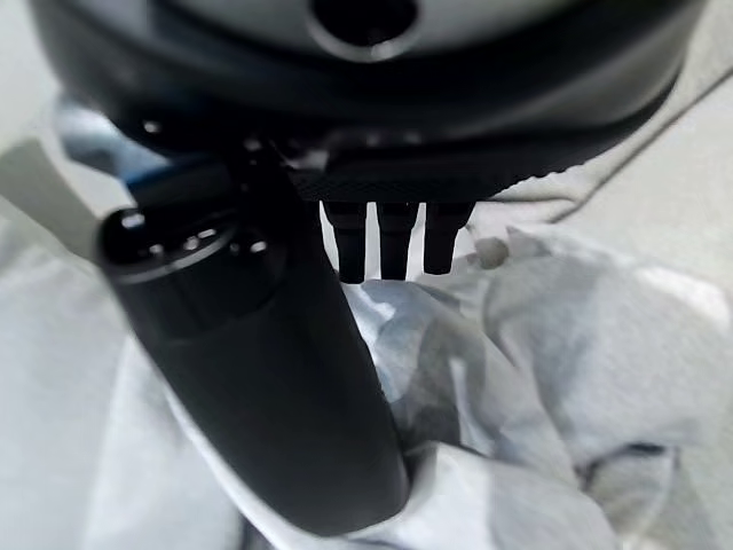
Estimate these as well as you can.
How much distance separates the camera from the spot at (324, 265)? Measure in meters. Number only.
0.061
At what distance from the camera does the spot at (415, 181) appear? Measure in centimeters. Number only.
7.1
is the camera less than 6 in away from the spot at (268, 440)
Yes
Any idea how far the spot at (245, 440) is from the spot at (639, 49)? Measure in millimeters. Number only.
112
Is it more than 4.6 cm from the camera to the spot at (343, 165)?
Yes
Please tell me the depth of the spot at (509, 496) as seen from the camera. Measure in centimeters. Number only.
8.6
